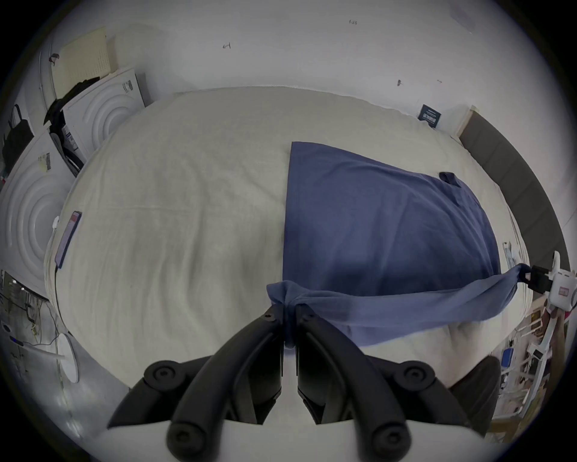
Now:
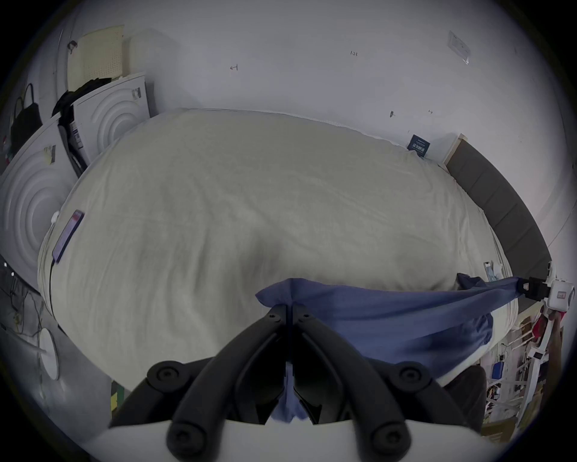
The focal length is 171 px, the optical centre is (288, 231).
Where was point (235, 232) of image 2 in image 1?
[233, 213]
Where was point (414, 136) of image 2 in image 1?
[424, 106]
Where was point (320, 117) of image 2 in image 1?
[324, 87]
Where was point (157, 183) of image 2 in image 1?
[150, 169]
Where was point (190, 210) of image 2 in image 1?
[184, 192]
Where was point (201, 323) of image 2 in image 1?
[199, 319]
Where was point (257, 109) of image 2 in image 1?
[256, 84]
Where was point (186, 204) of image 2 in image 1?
[180, 187]
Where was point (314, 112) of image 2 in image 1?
[316, 82]
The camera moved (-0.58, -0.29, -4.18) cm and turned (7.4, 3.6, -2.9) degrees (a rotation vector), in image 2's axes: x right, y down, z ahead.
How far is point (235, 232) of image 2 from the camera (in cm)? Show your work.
In image 1: (233, 213)
Lens distortion: small
Corrected for the turn = (233, 213) rotated by (-7.4, -3.6, 2.9) degrees = (222, 232)
Parallax in x = 222 - 235 = -13 px
Pixels from centre = 222 - 288 = -66 px
Depth = (focal length * move right - pixels from centre * move ahead) / parallax = (171 * (-0.58) - (-66) * (-4.18)) / (-13) = (-99.18 - 275.88) / (-13) = -375.06 / (-13) = 28.9 cm
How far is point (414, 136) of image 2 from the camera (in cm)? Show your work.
In image 1: (424, 106)
Lens distortion: too large to triangulate
Depth by eye ~ 86.9 cm
